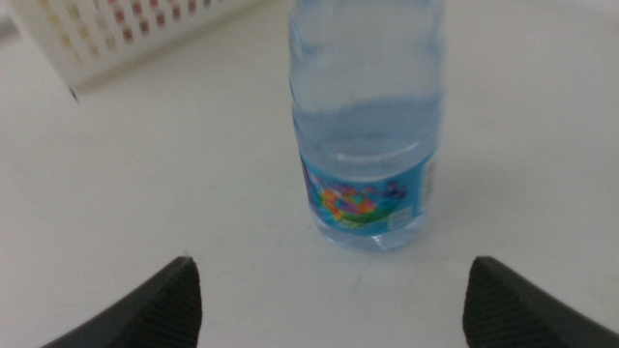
- lateral correction for the dustbin @ [127, 28] (centimeters): 16.1 left
- the dustbin @ [127, 28] camera distance (centimeters): 37.1
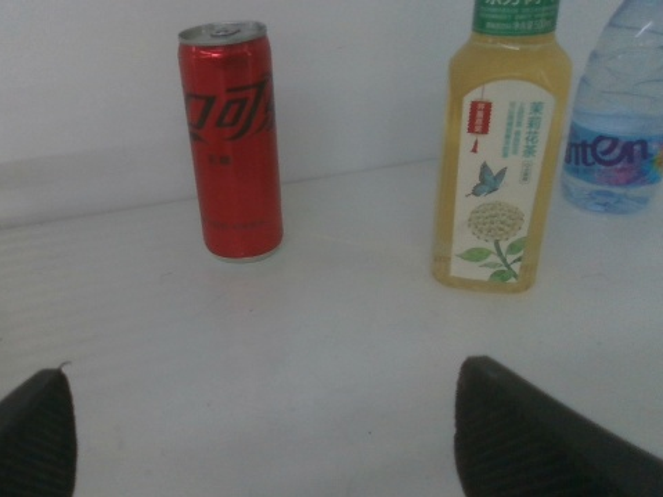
- lateral correction for the slim red soda can (centimeters): 1.0 left
- the slim red soda can camera distance (centimeters): 37.1
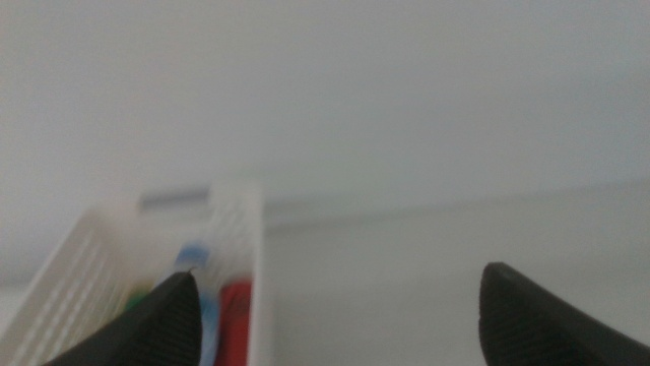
- lateral correction for the bottles @ [208, 299] (centimeters): 12.2 left
- the bottles @ [208, 299] camera distance (centimeters): 46.6
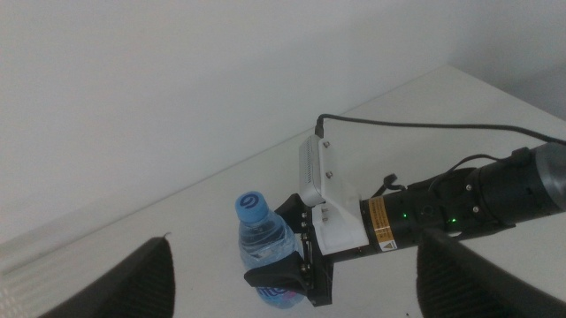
- lateral correction for the bottle @ [263, 238] (centimeters): 2.3 left
- the bottle @ [263, 238] camera distance (centimeters): 39.4
